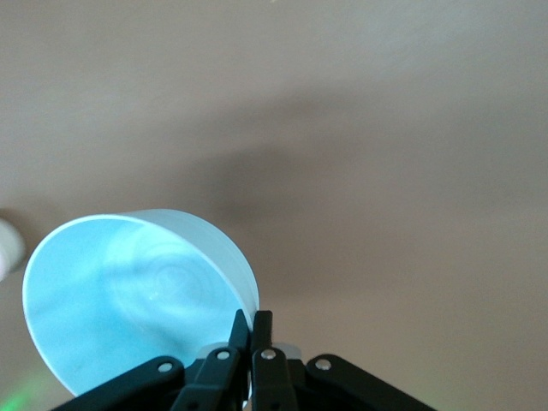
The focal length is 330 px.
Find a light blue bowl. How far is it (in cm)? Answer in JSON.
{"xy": [124, 290], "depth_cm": 20.1}
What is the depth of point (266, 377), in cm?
10.2
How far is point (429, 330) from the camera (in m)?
0.474
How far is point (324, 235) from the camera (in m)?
0.448
